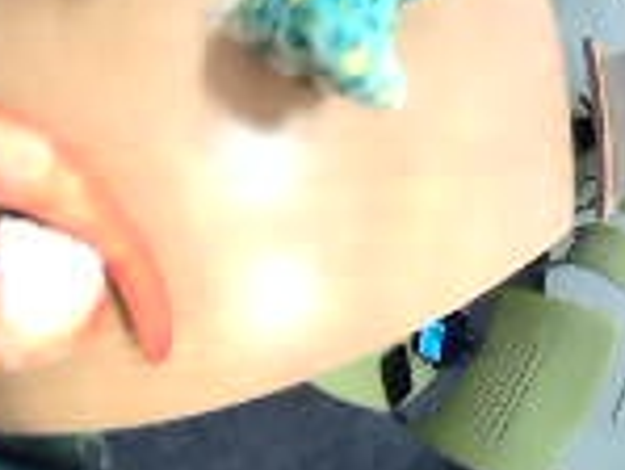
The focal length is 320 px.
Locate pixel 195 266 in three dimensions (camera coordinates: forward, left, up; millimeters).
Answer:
(135, 52, -15)

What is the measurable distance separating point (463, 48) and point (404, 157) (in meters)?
0.117

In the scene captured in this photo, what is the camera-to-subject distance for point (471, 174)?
0.758ft

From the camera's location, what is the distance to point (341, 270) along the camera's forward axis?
0.178 m

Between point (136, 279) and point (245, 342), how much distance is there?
69 millimetres

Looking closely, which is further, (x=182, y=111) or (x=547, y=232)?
(x=547, y=232)

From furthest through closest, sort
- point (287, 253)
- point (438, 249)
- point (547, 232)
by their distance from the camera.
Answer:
point (547, 232) → point (438, 249) → point (287, 253)

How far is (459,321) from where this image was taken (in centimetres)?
71.5

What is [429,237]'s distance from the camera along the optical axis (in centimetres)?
21.3

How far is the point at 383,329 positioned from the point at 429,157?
0.117m

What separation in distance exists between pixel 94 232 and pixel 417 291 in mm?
195

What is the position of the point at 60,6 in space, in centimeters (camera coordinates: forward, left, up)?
(8.2, 10.1, 9.0)

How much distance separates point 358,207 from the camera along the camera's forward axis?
6.93 inches

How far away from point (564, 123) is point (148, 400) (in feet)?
1.716

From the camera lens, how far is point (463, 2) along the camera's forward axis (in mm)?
204

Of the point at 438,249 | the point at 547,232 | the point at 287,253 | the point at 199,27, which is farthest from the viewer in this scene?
the point at 547,232

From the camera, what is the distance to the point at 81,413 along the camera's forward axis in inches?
4.62

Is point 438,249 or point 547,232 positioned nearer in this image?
point 438,249

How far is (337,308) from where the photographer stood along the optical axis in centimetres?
18.2

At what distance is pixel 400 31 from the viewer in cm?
17.2

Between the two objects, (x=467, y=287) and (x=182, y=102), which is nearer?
(x=182, y=102)

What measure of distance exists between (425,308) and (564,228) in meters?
0.326

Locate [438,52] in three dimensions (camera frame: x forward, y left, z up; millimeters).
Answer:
(194, -92, 126)
